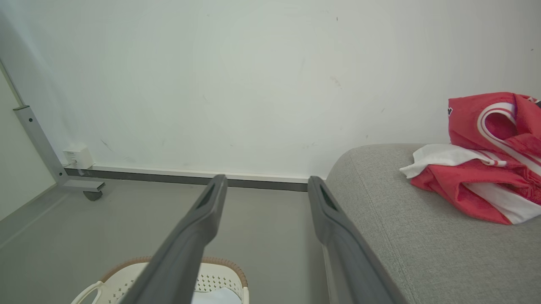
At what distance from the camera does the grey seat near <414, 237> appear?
Approximately 10.2 in
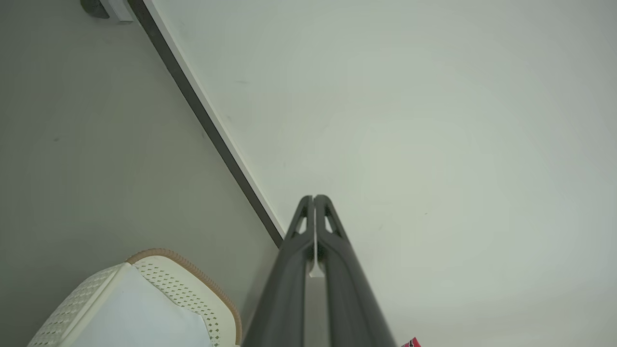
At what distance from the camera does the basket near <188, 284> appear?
Approximately 17.7 in
